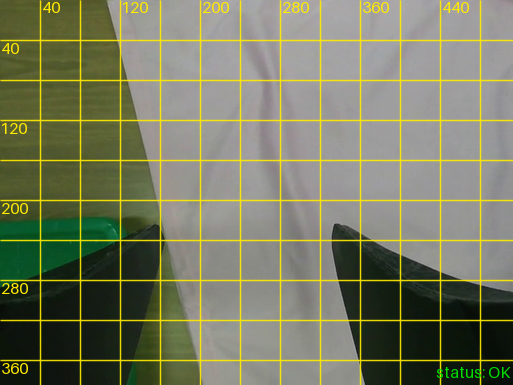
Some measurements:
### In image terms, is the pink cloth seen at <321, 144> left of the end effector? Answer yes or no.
no

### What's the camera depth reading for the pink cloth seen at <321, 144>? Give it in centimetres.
33.1

